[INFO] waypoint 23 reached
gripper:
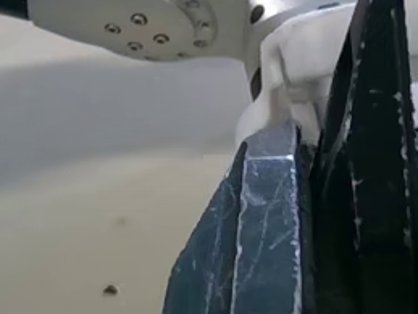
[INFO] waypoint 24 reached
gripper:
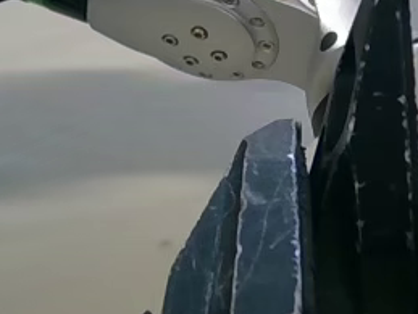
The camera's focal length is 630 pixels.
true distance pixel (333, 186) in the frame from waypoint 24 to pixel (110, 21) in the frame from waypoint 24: 5.9 in
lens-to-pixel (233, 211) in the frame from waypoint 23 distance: 2.8 in
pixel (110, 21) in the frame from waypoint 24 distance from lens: 8.4 in
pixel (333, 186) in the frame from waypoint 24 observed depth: 3.1 in
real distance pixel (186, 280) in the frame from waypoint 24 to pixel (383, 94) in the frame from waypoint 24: 1.2 in
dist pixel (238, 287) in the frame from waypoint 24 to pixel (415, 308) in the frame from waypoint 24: 0.9 in
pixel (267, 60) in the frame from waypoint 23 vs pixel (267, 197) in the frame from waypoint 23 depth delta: 3.0 in
